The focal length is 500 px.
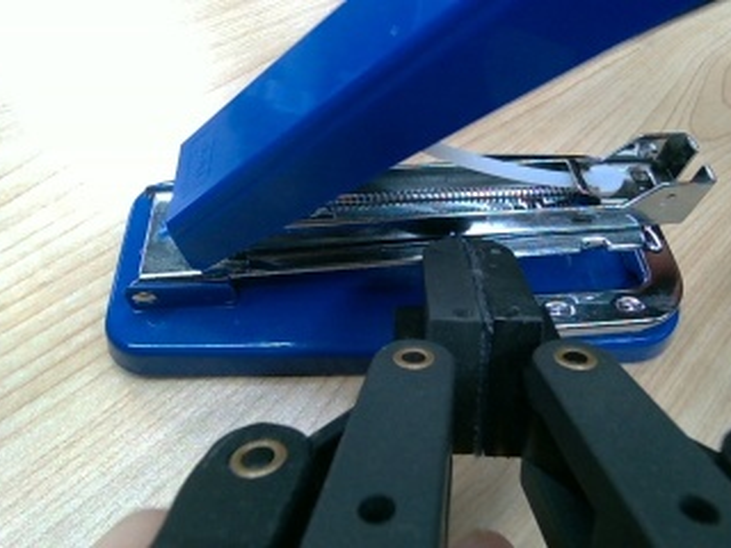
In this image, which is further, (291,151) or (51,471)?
(51,471)

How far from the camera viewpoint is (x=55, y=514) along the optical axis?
97 millimetres

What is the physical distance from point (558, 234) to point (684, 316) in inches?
2.00

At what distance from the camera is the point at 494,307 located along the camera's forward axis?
0.06 meters

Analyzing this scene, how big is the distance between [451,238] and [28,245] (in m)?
0.11

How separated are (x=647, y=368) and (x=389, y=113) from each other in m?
0.09

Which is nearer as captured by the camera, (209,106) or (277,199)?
(277,199)

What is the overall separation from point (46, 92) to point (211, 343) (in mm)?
112

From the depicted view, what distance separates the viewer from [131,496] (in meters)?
0.10

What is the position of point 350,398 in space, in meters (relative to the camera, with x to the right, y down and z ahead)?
(-0.003, 0.028, 0.111)

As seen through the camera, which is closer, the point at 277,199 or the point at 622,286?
the point at 277,199

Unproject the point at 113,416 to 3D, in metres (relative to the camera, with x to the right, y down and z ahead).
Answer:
(-0.052, 0.030, 0.108)

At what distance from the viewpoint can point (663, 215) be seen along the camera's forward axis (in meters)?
0.11

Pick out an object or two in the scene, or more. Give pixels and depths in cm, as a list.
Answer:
- metal staple channel (501, 206): 10.6 cm

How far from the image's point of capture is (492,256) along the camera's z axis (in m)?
0.08

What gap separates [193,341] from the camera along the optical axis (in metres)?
0.11

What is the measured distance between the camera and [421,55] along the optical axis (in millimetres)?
63

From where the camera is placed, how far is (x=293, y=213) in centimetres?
8.7
